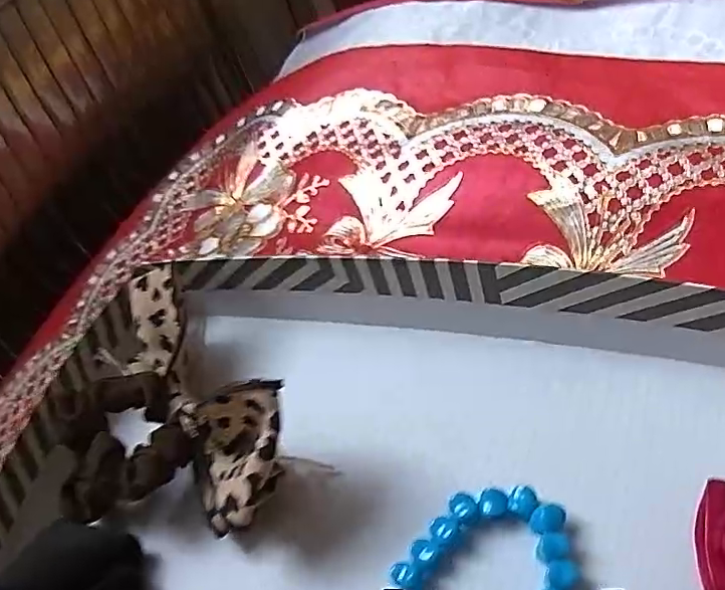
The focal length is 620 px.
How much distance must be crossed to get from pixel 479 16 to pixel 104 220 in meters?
0.370

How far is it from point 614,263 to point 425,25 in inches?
7.98

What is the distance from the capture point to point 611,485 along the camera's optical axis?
0.556 feet

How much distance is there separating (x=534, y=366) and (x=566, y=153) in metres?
0.108

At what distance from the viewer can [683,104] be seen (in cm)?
24.9

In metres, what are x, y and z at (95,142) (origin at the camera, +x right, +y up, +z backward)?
(-0.243, 0.148, -0.517)

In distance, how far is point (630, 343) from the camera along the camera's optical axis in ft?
0.652

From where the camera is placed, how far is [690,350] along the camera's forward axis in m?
0.187

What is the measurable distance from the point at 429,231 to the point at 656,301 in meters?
0.123

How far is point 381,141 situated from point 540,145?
3.56 inches

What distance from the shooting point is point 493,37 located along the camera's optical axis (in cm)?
32.6

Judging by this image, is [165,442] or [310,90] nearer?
[165,442]

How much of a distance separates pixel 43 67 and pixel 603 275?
485 mm

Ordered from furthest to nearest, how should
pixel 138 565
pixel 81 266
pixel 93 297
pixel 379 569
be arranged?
pixel 81 266
pixel 93 297
pixel 138 565
pixel 379 569

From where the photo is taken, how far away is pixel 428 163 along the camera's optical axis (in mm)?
301

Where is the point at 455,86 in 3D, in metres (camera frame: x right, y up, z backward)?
(0.045, 0.114, -0.321)

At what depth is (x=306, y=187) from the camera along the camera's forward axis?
0.342 meters

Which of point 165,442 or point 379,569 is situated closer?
point 379,569

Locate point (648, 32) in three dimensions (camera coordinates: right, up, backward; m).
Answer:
(0.136, 0.145, -0.278)

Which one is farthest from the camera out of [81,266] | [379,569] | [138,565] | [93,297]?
[81,266]

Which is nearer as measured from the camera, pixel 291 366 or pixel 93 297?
pixel 291 366

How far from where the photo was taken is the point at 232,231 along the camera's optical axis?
35.8 cm

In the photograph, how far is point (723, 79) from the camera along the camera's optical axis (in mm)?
242
